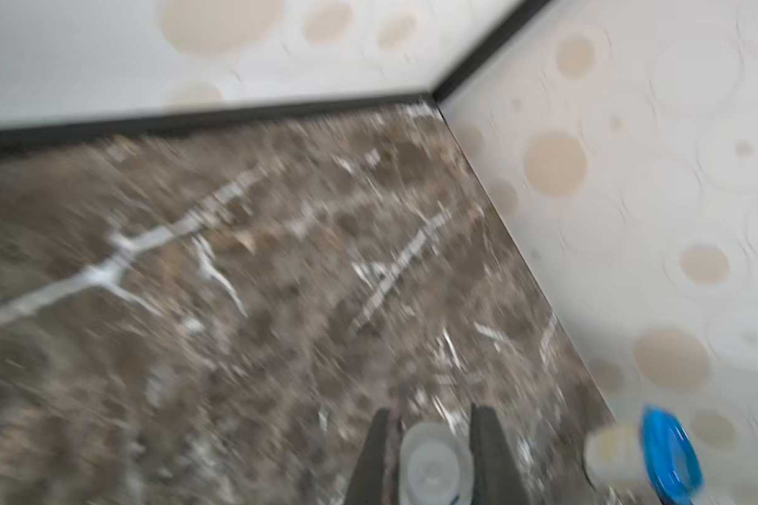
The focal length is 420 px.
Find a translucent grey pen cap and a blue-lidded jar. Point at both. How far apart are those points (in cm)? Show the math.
Translucent grey pen cap: at (435, 468), depth ≈ 7.3 cm
Blue-lidded jar: at (671, 456), depth ≈ 48.0 cm
Gap in the image plane ≈ 36.4 cm
Depth gap = 48.0 - 7.3 = 40.7 cm
Straight-line distance = √(gap in the image plane² + depth gap²) = √(36.4² + 40.7²) = 54.6 cm
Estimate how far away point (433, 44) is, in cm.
60.9
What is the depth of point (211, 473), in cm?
28.4
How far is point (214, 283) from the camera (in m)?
0.339
